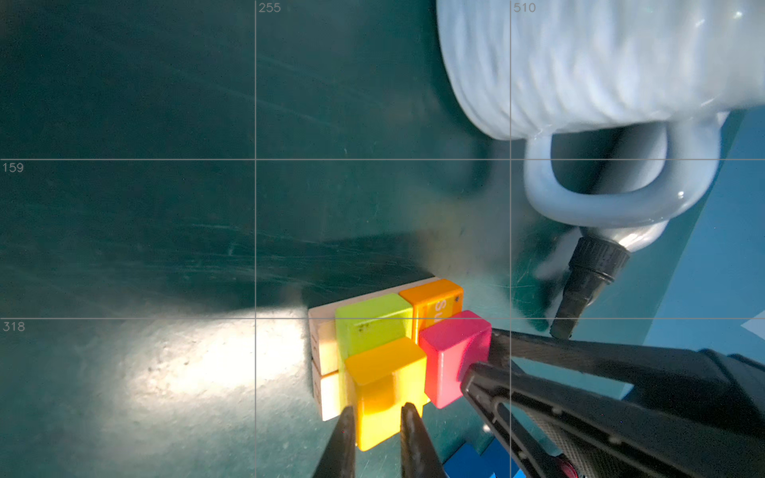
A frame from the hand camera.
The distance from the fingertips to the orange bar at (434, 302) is five centimetres.
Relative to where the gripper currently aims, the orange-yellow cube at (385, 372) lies zero centimetres right and one centimetre up.
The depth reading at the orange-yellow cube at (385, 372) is ten centimetres.
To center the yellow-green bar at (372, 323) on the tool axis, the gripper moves zero centimetres left and two centimetres up.
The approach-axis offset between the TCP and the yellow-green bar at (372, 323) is two centimetres.
